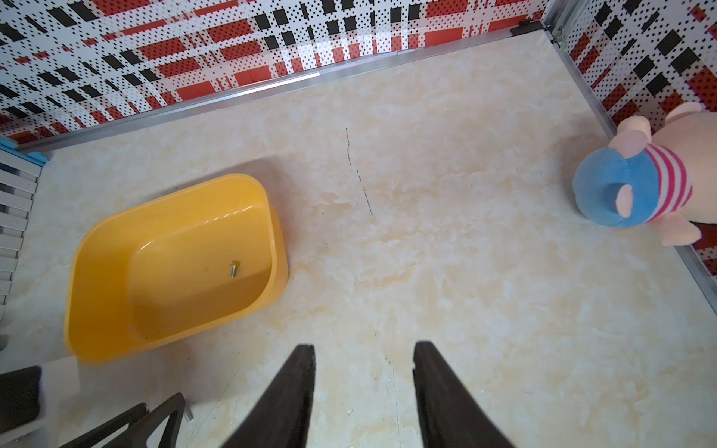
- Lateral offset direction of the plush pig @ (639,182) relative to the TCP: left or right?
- right
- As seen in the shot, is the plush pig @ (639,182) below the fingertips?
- no
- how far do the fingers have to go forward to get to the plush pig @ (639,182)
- ~18.3 cm
